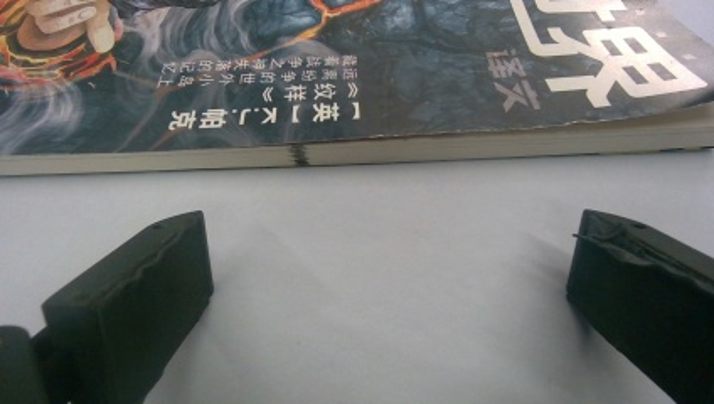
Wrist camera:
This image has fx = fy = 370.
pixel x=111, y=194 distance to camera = 10.9 centimeters.
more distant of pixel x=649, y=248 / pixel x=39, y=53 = Pixel x=39, y=53.
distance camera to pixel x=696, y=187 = 10.7 centimeters.
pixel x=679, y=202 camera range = 10.5 centimeters.
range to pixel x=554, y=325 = 8.9 centimeters.
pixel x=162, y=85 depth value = 11.6 centimeters.
